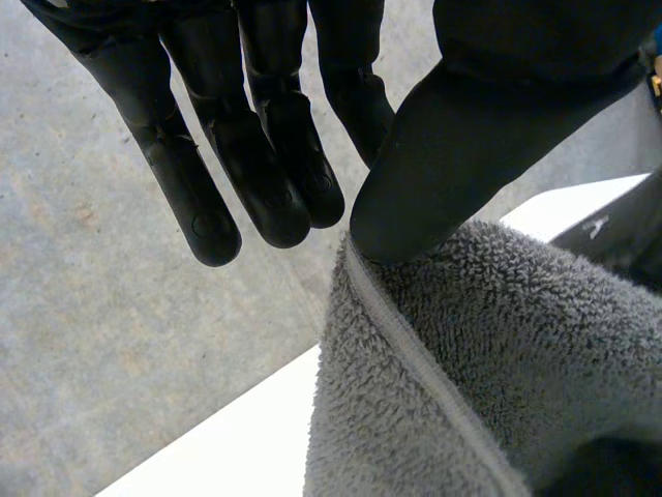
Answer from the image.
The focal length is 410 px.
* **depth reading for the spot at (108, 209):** 26.5 inches
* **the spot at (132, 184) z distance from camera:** 27.0 inches
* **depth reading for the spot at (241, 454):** 22.1 inches
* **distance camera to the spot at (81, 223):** 25.9 inches
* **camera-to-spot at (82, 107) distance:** 25.9 inches
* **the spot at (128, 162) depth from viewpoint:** 26.9 inches
